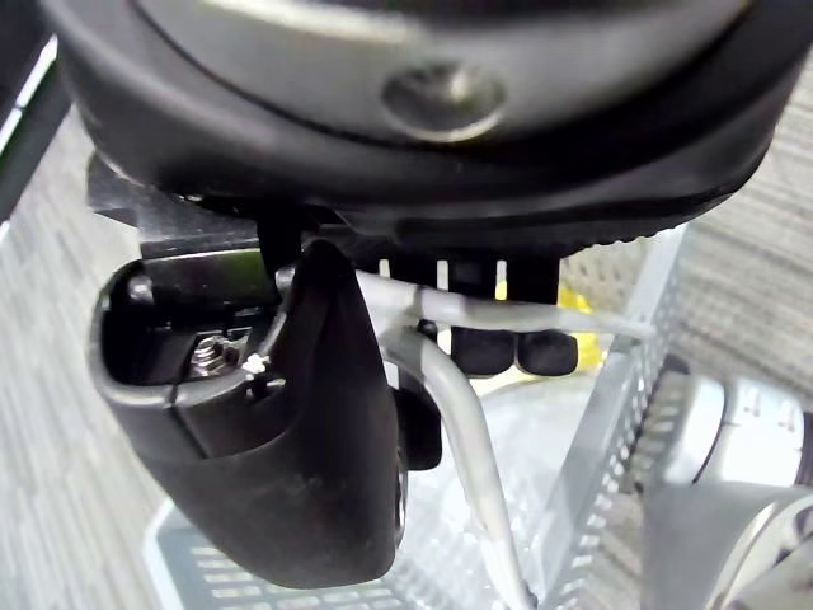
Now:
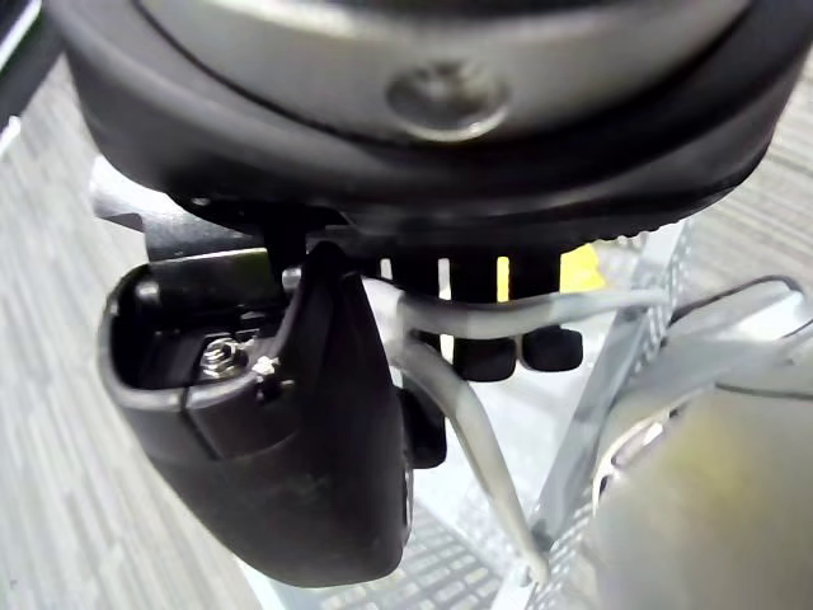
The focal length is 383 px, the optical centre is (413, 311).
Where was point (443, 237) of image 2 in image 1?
on the gripper
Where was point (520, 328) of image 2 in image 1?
moved
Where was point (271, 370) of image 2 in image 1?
moved
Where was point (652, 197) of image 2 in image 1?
on the gripper
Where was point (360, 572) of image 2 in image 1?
on the gripper
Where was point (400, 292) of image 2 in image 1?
moved
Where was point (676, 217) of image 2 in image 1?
on the gripper
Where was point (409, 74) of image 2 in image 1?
moved
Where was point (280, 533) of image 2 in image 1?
on the gripper
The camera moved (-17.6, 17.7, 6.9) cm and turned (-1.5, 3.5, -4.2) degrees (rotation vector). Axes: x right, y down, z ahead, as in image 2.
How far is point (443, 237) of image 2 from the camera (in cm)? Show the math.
Same point in image 1: it moves with the camera, so can't triangulate
Depth ≈ 7.1 cm
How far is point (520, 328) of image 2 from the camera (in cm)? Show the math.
Same point in image 1: it moved, so can't triangulate
Depth ≈ 10.3 cm
